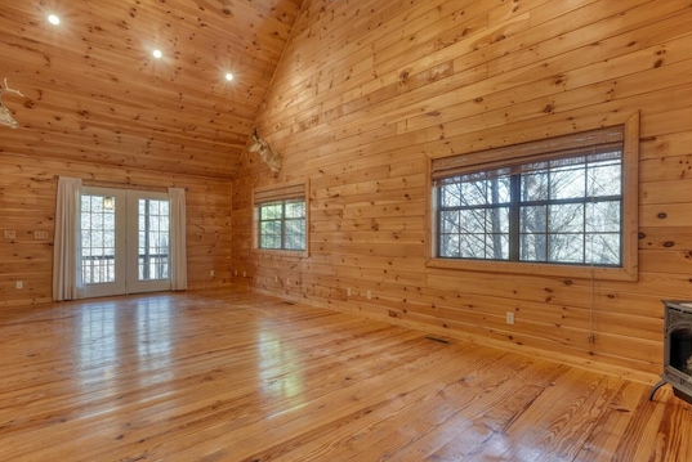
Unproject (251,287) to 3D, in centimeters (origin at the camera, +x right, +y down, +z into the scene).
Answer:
(-196, 119, 746)

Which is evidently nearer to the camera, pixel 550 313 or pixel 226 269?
pixel 550 313

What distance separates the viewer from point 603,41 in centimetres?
297

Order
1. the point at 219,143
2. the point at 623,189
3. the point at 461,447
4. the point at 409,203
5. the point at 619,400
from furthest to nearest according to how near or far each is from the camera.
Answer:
1. the point at 219,143
2. the point at 409,203
3. the point at 623,189
4. the point at 619,400
5. the point at 461,447

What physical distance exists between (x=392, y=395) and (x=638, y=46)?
3.24 m

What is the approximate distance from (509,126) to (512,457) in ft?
9.37

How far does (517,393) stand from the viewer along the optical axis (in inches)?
99.2

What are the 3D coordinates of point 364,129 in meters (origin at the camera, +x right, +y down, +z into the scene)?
(0.25, -1.38, 4.95)

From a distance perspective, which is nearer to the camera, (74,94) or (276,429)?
(276,429)

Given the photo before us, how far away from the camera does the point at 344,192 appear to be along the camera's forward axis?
5253mm

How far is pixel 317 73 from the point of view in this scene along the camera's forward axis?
18.7ft

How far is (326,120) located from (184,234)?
408 centimetres

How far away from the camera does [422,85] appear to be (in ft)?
14.0

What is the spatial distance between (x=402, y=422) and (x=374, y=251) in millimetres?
2861

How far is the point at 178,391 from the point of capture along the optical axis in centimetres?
254

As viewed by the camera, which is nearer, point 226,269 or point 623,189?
point 623,189

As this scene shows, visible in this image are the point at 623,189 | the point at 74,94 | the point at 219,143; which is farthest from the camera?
the point at 219,143

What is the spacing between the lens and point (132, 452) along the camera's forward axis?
1805 millimetres

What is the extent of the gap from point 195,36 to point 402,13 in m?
3.02

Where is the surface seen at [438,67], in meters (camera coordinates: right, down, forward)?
(1.04, -1.83, 4.09)

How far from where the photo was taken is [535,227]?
340 centimetres

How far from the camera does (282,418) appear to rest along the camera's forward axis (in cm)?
215

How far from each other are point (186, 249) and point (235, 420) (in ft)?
20.1
